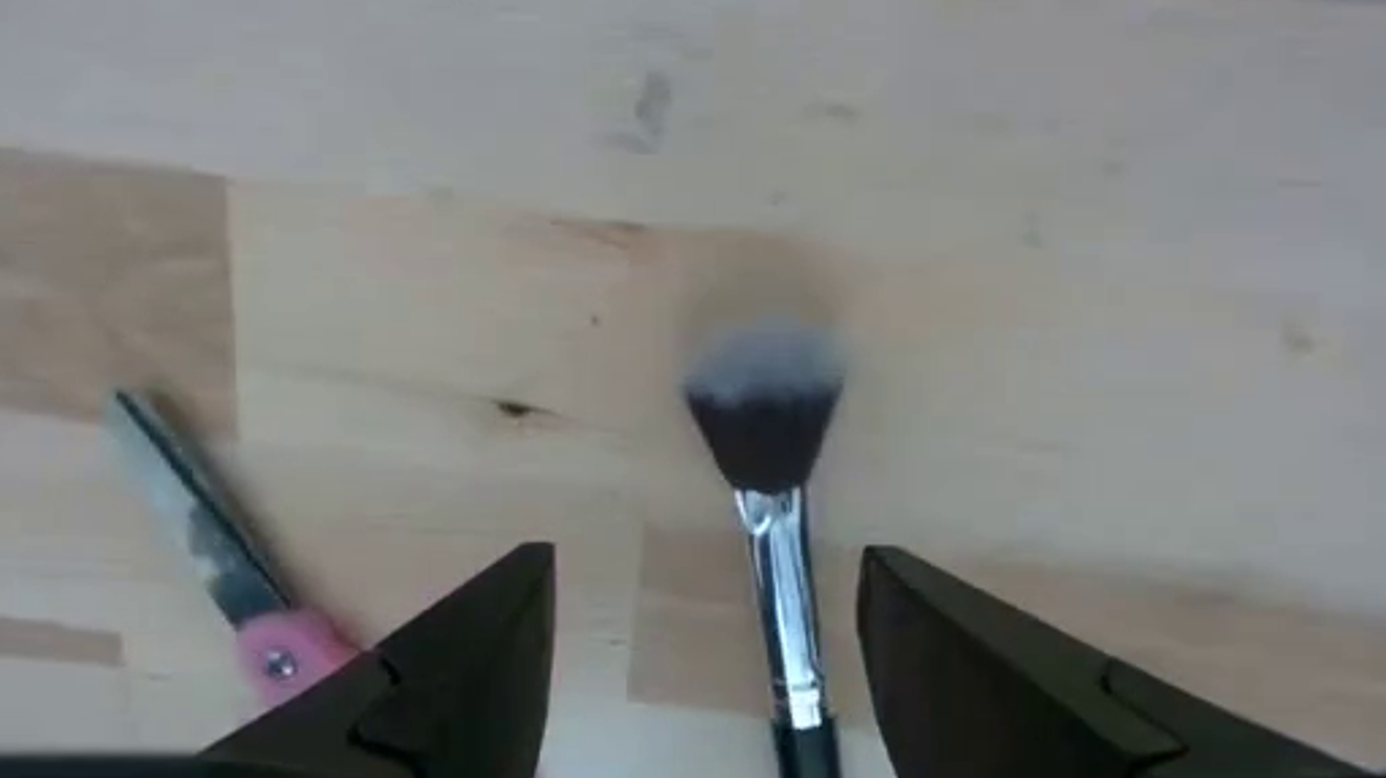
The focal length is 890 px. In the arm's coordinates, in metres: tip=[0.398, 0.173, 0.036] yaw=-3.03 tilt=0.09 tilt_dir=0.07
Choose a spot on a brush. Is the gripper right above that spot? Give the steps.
Brush: at (787, 589)
Where the gripper would land: (714, 456)
Offset right in the picture ≈ 0.014 m
Offset up in the picture ≈ -0.026 m
Picture right, in the arm's axes = (cos(yaw), sin(yaw)) = (cos(-3.03), sin(-3.03)) = (-0.994, -0.111)
Picture up, in the arm's axes = (-sin(yaw), cos(yaw)) = (0.111, -0.994)
Move = offset right · picture right + offset up · picture up = 0.014 · (-0.994, -0.111) + (-0.026) · (0.111, -0.994) = (-0.017, 0.024) m
Goal = tip + move = (0.398, 0.173) + (-0.017, 0.024) = (0.381, 0.197) m
Distance to move = √((-0.017)² + 0.024²) = 0.029 m
Lined up (within 0.02 m)? 0.029 ≥ 0.02, so no
